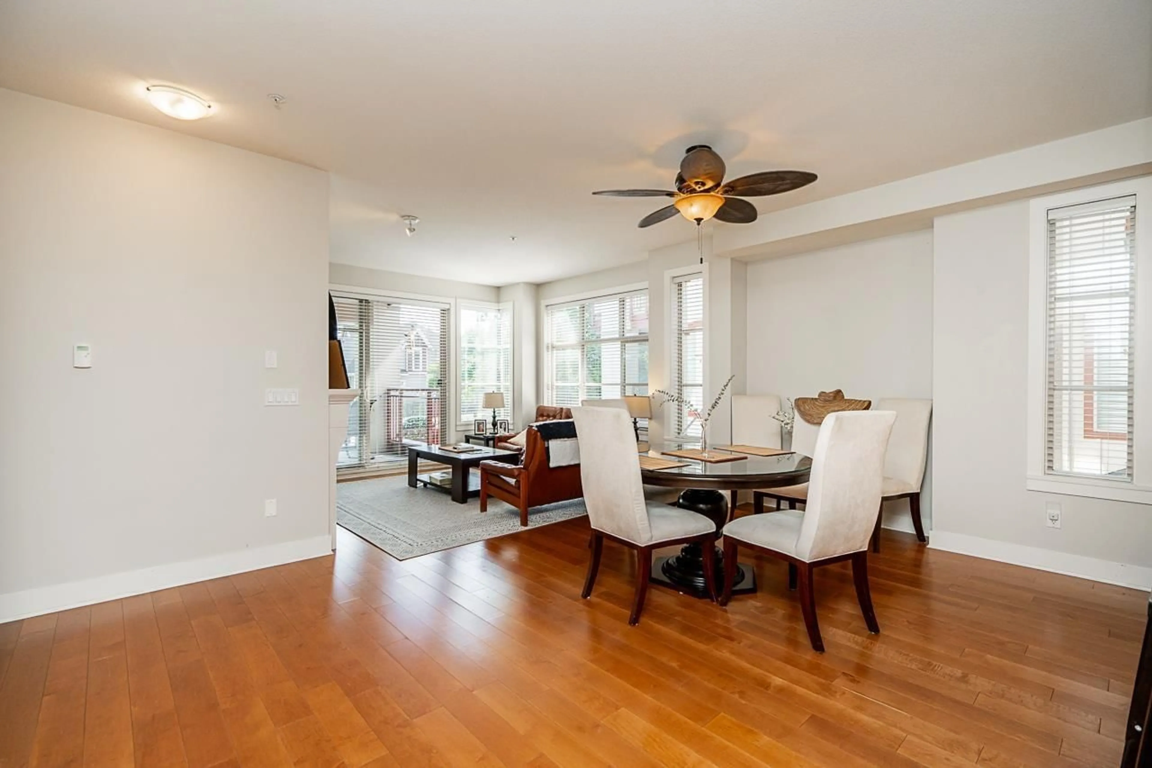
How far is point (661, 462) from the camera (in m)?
3.008
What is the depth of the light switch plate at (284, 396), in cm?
354.1
